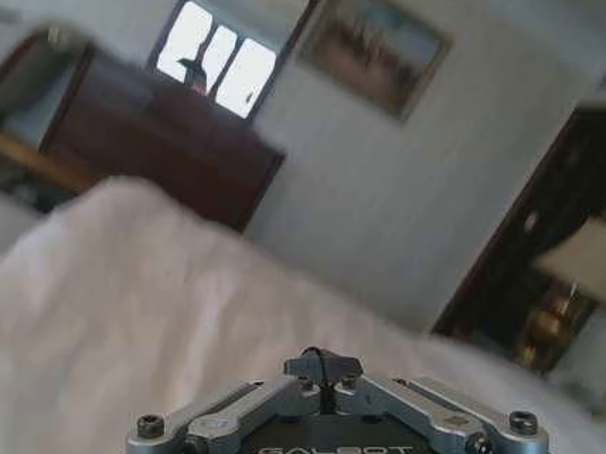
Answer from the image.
Question: Length of the straight line joining the point at column 293, row 219 and the point at column 364, row 345?
A) 235 cm
B) 126 cm
Answer: A) 235 cm

Question: Now find how far the point at column 463, row 37 is from the point at column 223, row 115.
A) 363 cm
B) 797 cm
C) 75 cm
D) 165 cm
Answer: D) 165 cm

Question: So how far away from us is the point at column 47, row 109 in this picture?
A) 321 cm
B) 637 cm
C) 452 cm
Answer: A) 321 cm

Question: Please report the distance between the lens and the point at column 463, row 37.
A) 217 cm
B) 578 cm
C) 354 cm
D) 133 cm
Answer: C) 354 cm

